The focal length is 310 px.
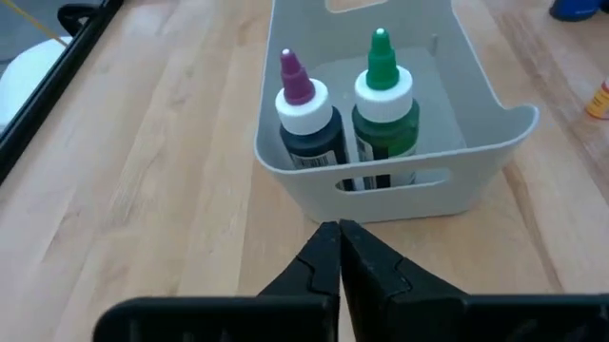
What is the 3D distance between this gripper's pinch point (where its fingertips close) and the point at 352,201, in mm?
83

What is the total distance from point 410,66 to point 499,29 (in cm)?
10.0

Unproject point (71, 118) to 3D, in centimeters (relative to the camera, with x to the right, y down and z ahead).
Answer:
(-30.2, -7.3, 39.1)

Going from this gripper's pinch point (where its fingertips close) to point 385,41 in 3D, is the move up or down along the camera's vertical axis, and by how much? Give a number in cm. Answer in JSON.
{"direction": "up", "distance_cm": 8.2}

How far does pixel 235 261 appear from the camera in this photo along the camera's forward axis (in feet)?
0.751

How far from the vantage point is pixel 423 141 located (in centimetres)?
24.7

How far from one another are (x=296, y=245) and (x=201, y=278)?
7.5 centimetres

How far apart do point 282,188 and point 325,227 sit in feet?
0.529

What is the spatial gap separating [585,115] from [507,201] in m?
0.100

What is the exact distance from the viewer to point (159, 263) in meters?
0.243

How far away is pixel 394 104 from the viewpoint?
15.2 centimetres

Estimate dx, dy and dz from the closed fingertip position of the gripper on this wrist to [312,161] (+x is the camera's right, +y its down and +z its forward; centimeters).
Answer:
(-0.7, -2.7, 6.7)

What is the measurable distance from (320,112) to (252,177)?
13.0 centimetres

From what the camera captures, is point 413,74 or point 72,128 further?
point 72,128

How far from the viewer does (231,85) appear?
0.350 m

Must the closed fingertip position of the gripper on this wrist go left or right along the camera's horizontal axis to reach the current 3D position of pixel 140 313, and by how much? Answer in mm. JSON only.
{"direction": "left", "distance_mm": 30}

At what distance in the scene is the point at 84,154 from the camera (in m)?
0.343

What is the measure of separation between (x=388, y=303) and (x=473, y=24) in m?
0.352

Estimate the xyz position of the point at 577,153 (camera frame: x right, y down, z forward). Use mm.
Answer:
(191, -16, 216)

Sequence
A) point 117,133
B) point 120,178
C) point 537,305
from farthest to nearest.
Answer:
point 117,133, point 120,178, point 537,305

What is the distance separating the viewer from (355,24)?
0.297m

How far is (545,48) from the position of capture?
275mm

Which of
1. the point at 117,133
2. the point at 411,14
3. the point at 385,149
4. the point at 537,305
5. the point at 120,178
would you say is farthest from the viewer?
the point at 117,133

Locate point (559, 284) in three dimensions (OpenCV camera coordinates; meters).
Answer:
(0.146, 0.063, 0.176)

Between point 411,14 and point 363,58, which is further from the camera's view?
point 363,58

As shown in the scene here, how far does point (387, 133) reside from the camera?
0.530ft
